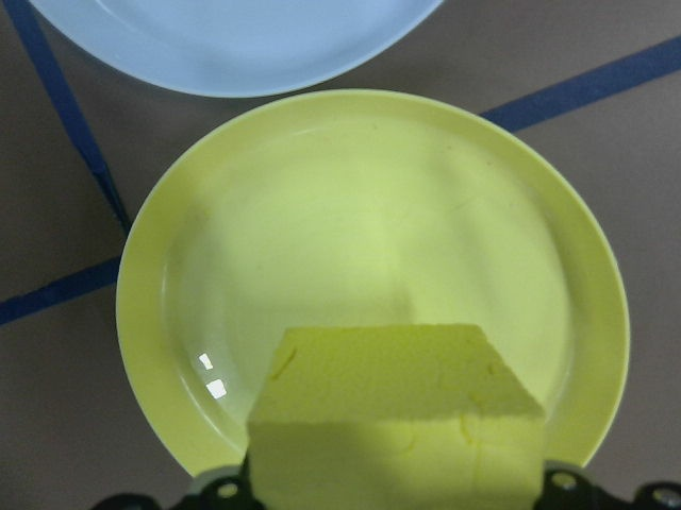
> Tell me the distance from the camera to point (537, 226).
approx. 7.4in
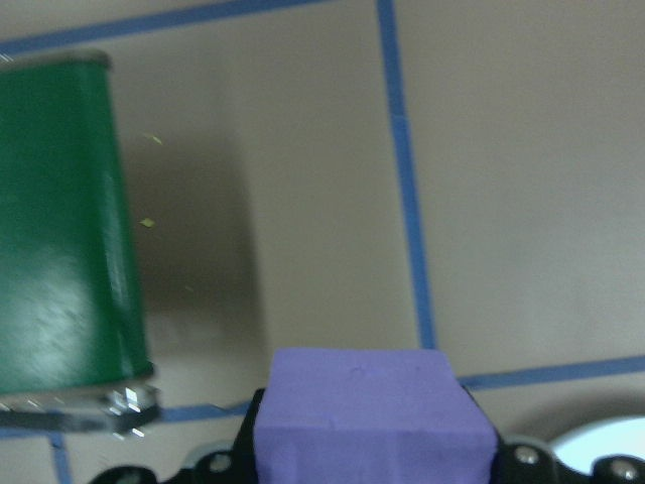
> Tell me the distance from the camera to point (206, 284).
approx. 11.8in
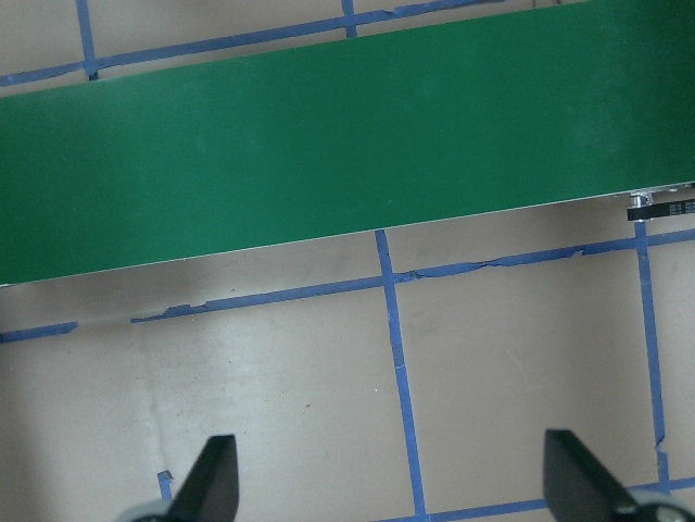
> Tell me the distance from the camera to point (490, 169).
approx. 15.6in
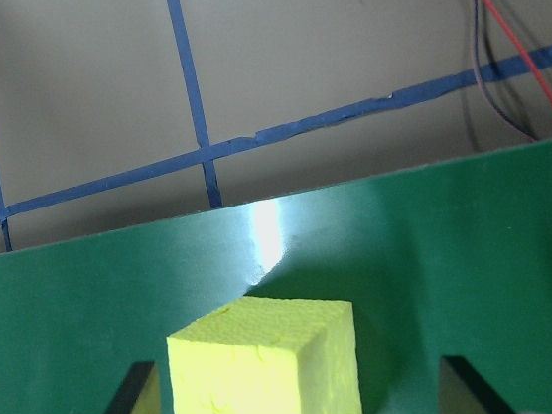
> Tell me the distance from the camera to point (353, 46).
approx. 10.3in
